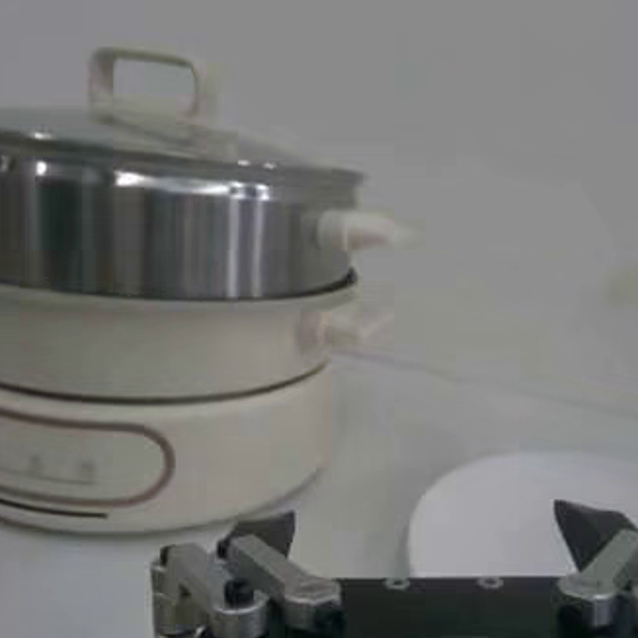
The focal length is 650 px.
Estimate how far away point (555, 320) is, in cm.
70.7
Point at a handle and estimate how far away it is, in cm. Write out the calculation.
Pixel: (110, 108)
Opposite edges: (88, 82), (215, 85)
Apparent size = sqrt((215 - 88)^2 + (85 - 82)^2) = 127 px
Real size ≈ 7.7 cm
Distance from the camera = focal length * real size / apparent size = 650 * 7.7 / 127 = 39.4 cm
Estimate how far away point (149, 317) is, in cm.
32.8
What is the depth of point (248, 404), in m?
0.38
